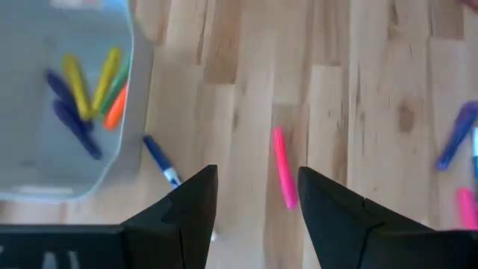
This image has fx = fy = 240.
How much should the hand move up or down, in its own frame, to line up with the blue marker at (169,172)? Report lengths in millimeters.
Down: 71mm.
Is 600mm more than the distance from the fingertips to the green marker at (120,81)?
Yes.
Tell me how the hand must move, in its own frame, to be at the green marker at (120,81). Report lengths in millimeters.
Left: 152mm, then up: 21mm, then forward: 190mm.
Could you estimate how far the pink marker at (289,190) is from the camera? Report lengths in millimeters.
258mm.
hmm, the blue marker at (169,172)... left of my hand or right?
Left.
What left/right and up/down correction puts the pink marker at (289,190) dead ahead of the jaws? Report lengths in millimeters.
Right: 41mm, then down: 87mm.
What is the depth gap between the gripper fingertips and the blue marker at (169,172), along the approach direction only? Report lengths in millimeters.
137mm.
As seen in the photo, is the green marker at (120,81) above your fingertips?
Yes.
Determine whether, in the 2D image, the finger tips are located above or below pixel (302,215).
Above.
